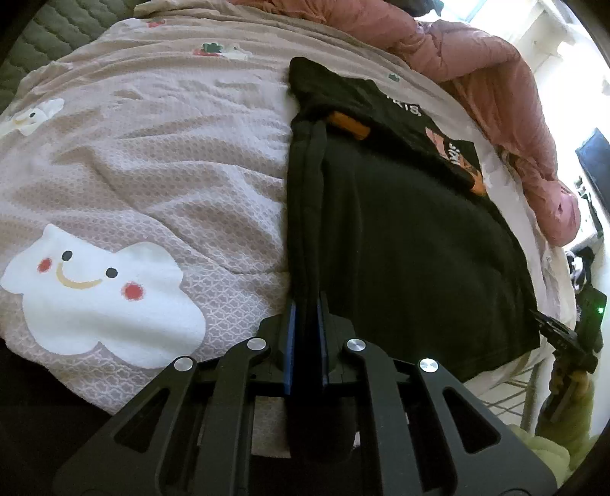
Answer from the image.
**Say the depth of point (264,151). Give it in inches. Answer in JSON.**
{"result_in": 6.3}

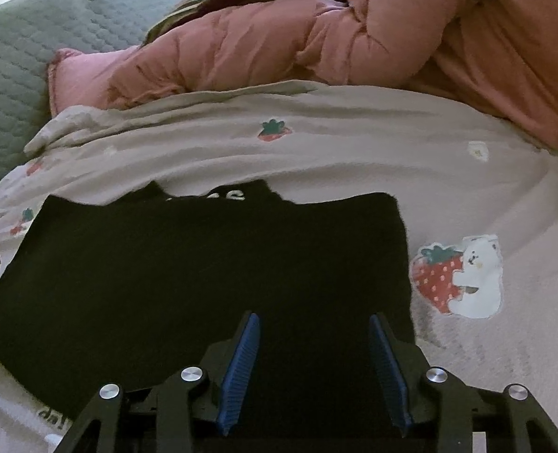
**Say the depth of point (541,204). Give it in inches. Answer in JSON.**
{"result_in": 8.7}

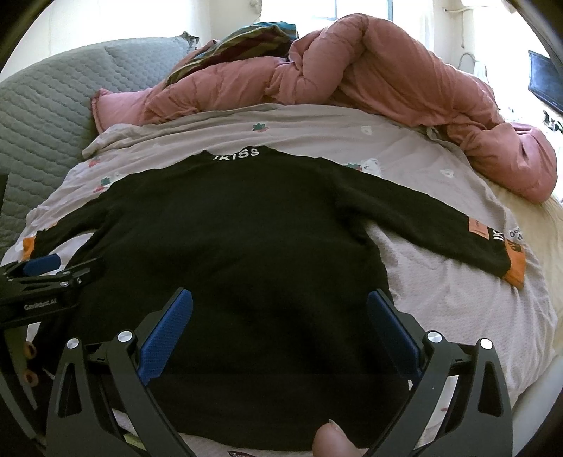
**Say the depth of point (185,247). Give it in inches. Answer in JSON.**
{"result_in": 8.9}

